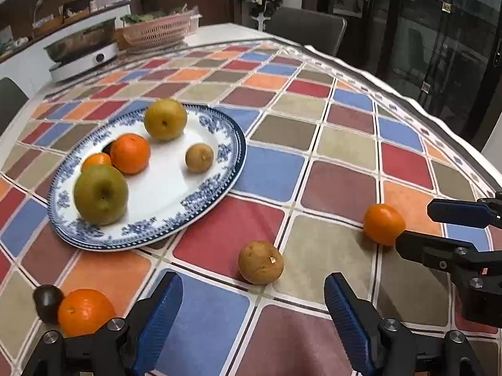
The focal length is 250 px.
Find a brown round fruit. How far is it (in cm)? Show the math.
Position in the image: (261, 262)
Opposite edges: (238, 262), (283, 262)
Apparent span = 283 - 238 = 45 px
Real span: about 2.8 cm
Distance from the camera = focal length * real span / apparent span = 250 * 2.8 / 45 = 15.6 cm
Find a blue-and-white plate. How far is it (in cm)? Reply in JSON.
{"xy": [168, 198], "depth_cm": 20.1}
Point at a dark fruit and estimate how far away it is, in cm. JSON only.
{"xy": [50, 293], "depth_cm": 12.3}
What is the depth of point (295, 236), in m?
0.181
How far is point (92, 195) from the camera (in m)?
0.156
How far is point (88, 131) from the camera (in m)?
0.293
